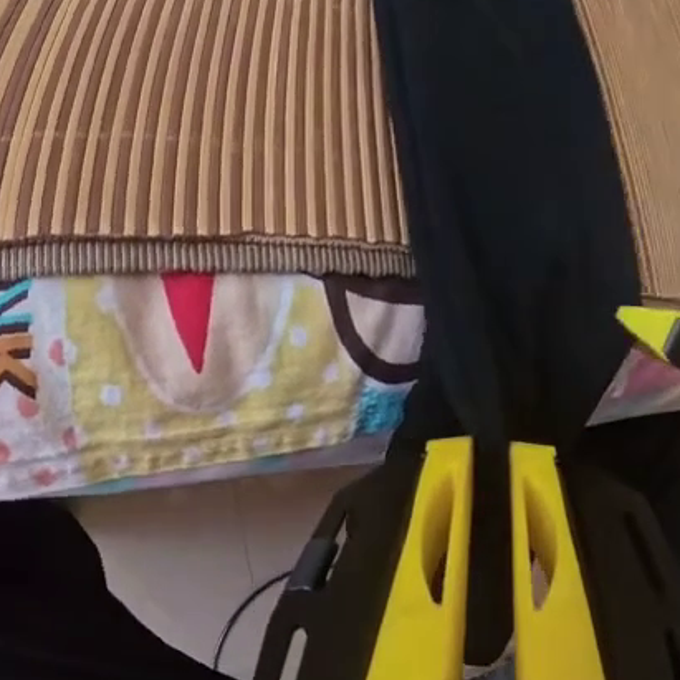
(1) please estimate depth for the spot at pixel column 242, row 199
Answer in metres. Round it. Digits only.
Solution: 0.17
(2) please estimate depth for the spot at pixel column 252, row 621
Answer in metres. Round it. Digits only.
Solution: 0.74
(3) please estimate depth for the spot at pixel column 669, row 52
Answer in metres. Round it. Digits only.
Solution: 0.43
(4) please estimate depth for the spot at pixel column 396, row 80
Answer in metres. Round it. Digits only.
Solution: 0.20
(5) please estimate depth for the spot at pixel column 283, row 346
Answer in metres. Round it. Digits only.
Solution: 0.18
